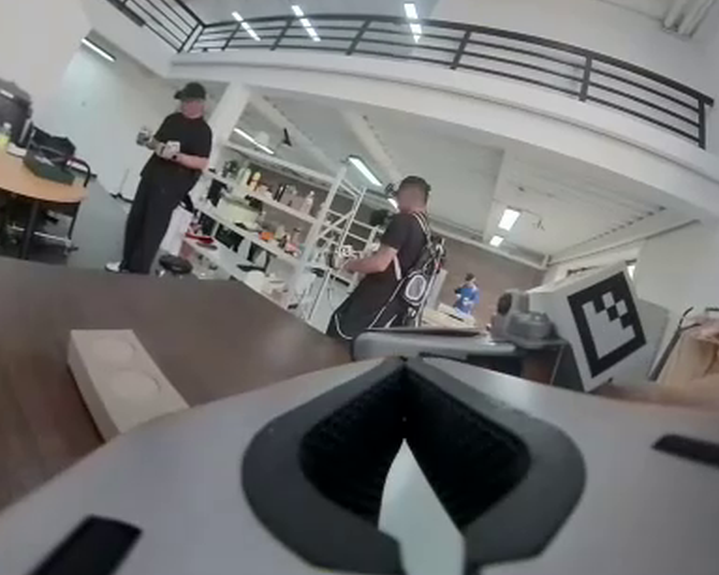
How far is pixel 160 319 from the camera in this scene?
2.235ft

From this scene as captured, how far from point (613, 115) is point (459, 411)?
281.4 centimetres

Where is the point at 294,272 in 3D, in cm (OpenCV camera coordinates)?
(-61.8, -13.2, 273.0)

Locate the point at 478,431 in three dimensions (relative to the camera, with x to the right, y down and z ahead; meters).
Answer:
(0.032, 0.042, 0.075)

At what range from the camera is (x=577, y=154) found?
1.663 meters

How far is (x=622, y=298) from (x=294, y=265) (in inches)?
106.99

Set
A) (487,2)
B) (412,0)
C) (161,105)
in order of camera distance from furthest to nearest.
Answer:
(161,105)
(412,0)
(487,2)

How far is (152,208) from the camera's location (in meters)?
2.107

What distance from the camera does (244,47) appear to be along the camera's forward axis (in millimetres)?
3133

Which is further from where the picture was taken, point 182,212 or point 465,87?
point 182,212

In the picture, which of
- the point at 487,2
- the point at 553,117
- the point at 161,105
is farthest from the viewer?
the point at 161,105

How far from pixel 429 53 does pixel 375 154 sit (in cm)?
186.5

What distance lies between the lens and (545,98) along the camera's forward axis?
1.647 m

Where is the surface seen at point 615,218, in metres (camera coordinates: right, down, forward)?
(3.374, -0.741, 2.798)

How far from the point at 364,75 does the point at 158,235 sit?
93.77 inches

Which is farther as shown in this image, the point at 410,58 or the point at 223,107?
the point at 223,107

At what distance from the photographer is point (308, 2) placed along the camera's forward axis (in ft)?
10.512

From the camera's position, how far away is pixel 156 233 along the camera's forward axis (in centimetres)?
221.5

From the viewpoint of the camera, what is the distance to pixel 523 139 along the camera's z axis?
1799 mm

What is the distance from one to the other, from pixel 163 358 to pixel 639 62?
408.5cm

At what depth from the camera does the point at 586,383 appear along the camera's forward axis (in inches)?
5.51

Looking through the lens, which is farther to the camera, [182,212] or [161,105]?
[161,105]

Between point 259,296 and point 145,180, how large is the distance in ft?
6.093
